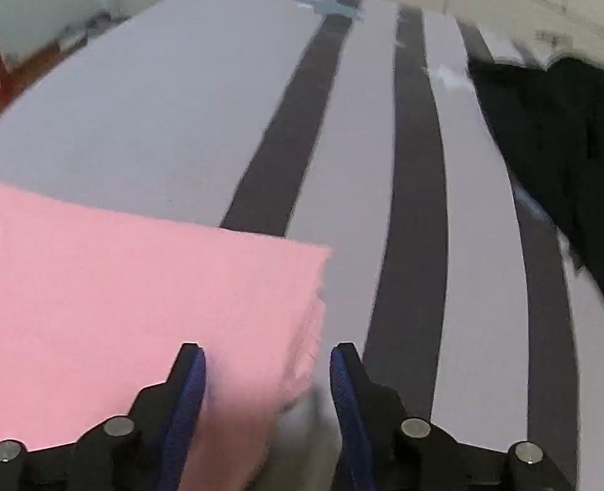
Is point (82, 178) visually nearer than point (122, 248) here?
No

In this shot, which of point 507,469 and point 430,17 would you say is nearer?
point 507,469

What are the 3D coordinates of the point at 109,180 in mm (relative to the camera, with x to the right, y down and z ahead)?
(-138, -48, 254)

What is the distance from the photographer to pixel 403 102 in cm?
34.7

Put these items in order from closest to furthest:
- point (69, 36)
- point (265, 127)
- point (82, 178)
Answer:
1. point (82, 178)
2. point (265, 127)
3. point (69, 36)

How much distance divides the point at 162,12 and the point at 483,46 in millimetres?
494

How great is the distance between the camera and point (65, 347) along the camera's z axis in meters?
0.153

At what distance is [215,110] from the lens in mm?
317

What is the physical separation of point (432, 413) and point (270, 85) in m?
0.309

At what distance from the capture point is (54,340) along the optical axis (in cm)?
15.4

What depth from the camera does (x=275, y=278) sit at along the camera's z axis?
0.194 m

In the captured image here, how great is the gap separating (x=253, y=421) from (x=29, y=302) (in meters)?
0.129

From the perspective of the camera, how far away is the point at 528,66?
0.372 meters

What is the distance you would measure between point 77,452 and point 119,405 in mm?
91

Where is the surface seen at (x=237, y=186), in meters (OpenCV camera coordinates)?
(-0.043, -0.040, 0.259)

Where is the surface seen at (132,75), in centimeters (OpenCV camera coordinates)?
(-17.6, -18.4, 35.8)

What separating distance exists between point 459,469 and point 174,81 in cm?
38.7

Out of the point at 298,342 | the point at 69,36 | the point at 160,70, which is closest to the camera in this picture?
the point at 298,342

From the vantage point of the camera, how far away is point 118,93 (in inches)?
13.14

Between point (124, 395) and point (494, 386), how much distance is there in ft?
0.606

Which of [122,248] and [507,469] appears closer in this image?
[507,469]

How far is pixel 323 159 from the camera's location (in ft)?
0.926

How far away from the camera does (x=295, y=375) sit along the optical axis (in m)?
0.170
